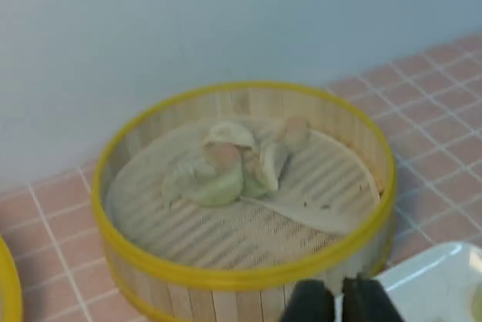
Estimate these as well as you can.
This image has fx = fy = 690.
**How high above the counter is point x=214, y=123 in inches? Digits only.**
1.9

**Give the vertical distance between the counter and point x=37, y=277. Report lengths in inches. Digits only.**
0.0

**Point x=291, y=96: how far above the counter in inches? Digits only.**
2.4

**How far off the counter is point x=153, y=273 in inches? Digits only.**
2.5

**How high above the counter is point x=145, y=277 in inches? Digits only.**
2.1

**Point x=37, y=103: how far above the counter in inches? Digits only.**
3.3

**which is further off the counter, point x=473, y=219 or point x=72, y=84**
point x=72, y=84

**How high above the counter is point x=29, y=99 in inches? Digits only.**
3.6

